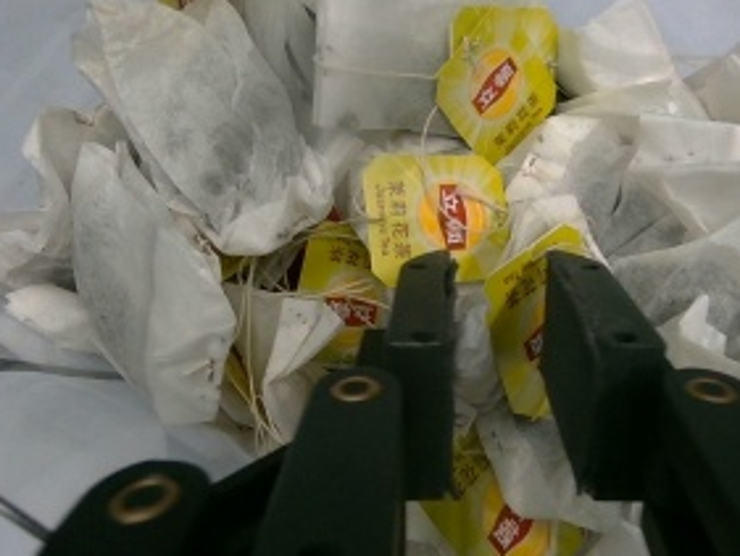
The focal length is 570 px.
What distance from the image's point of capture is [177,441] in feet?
0.56

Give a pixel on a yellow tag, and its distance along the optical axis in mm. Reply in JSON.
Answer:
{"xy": [520, 333], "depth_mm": 86}

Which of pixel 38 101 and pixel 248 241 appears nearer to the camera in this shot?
pixel 248 241

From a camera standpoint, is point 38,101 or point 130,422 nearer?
point 130,422

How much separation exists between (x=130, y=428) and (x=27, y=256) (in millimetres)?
62

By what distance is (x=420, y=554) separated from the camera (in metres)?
0.10

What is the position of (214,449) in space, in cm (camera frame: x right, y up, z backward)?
(-4.3, -4.8, -16.9)

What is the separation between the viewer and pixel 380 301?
4.79 inches

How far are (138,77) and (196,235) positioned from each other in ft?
0.11

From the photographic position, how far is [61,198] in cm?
12.6

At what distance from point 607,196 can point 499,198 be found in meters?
0.02

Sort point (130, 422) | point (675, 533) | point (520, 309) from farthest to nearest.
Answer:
point (130, 422)
point (520, 309)
point (675, 533)

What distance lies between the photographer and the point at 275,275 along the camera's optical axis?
4.72 inches

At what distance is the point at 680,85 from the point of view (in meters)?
0.11

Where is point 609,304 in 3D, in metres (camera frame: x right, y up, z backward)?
(0.033, -0.004, -0.074)

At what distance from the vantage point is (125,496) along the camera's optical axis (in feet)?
0.19

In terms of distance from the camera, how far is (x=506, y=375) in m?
0.09
